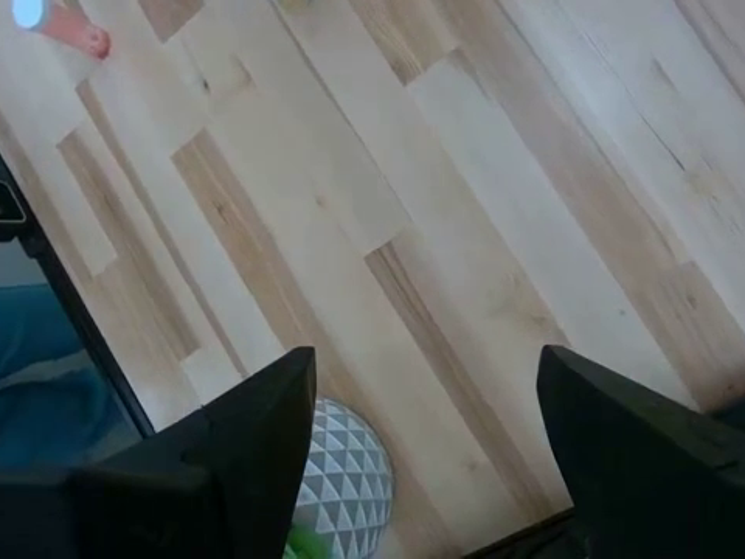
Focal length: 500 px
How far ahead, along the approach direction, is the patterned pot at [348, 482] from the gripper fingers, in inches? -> 5.3
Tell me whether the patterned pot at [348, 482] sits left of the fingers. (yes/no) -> yes
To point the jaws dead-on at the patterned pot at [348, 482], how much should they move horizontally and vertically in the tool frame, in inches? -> left 1.2 and down 6.0
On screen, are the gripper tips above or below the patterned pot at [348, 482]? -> above
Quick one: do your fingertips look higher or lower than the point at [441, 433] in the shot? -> higher
